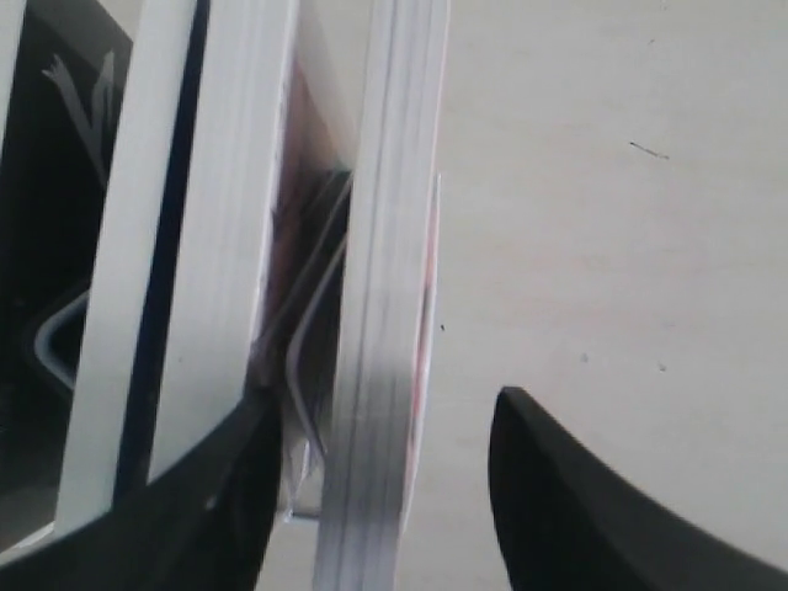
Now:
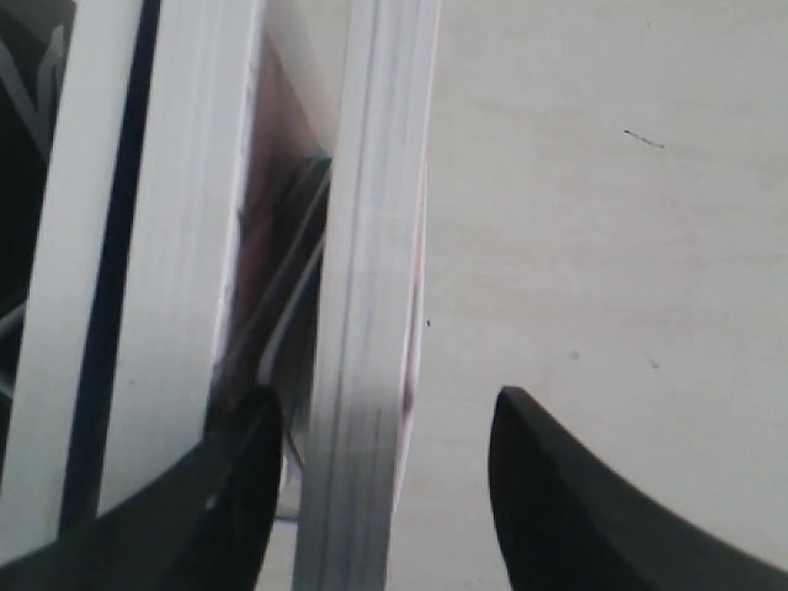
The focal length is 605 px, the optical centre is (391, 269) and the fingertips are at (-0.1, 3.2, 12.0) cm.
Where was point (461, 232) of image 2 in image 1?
[472, 240]
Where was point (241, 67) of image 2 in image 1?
[276, 82]
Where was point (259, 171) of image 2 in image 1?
[288, 179]
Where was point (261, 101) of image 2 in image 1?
[291, 117]
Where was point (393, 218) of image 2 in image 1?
[406, 214]
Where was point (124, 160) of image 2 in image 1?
[175, 165]
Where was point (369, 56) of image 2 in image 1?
[387, 72]
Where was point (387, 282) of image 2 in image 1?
[401, 272]
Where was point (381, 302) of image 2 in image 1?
[395, 288]
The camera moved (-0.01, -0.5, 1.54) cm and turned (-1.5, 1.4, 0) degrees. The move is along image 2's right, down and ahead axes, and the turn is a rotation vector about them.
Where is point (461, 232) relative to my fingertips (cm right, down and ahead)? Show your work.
Same point in image 1: (472, 240)
Lens distortion: small
With the camera's turn undone = (472, 240) rotated by (1.5, -1.4, 0) degrees = (457, 224)
Shift in y = 224 - 232 = -8 px, too small to triangulate
Depth: about 32.2 cm
Right of the camera = (x - centre x) * depth / focal length = (461 - 391) * 32.2 / 605 = 3.7 cm
Down from the camera = (y - centre y) * depth / focal length = (232 - 269) * 32.2 / 605 = -2.0 cm
From the fingertips = (right, down, depth) - fingertips = (3.7, -2.0, 32.2) - (-0.1, 3.2, 12.0) = (3.8, -5.2, 20.2) cm
Is that point where the fingertips would close? no
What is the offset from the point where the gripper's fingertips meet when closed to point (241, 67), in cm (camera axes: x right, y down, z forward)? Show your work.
Same point in image 1: (276, 82)
Lens distortion: small
With the camera's turn undone = (276, 82) rotated by (1.5, -1.4, 0) degrees = (260, 64)
Shift in x = 260 - 241 = 19 px
Pixels from centre = 260 - 391 = -131 px
Depth = (focal length * move right - pixels from centre * move ahead) / shift = (605 * (-0.01) - (-131) * 1.54) / 19 = (-6.05 - (-201.74)) / 19 = 195.69 / 19 = 10.3 cm
Right of the camera = (x - centre x) * depth / focal length = (241 - 391) * 10.3 / 605 = -2.6 cm
Down from the camera = (y - centre y) * depth / focal length = (67 - 269) * 10.3 / 605 = -3.4 cm
From the fingertips = (right, down, depth) - fingertips = (-2.6, -3.4, 10.3) - (-0.1, 3.2, 12.0) = (-2.5, -6.6, -1.7) cm
Is that point where the fingertips would close? no
